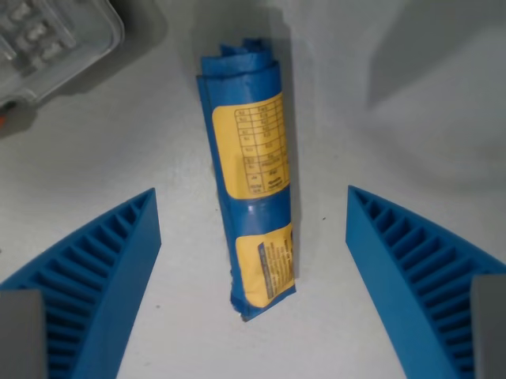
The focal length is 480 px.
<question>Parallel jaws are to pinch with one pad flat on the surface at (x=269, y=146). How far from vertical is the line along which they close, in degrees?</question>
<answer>22</answer>
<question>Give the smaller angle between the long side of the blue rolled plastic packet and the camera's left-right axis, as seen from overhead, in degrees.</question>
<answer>84</answer>
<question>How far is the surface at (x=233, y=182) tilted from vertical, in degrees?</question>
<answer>64</answer>
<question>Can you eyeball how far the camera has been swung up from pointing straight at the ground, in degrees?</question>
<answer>25</answer>
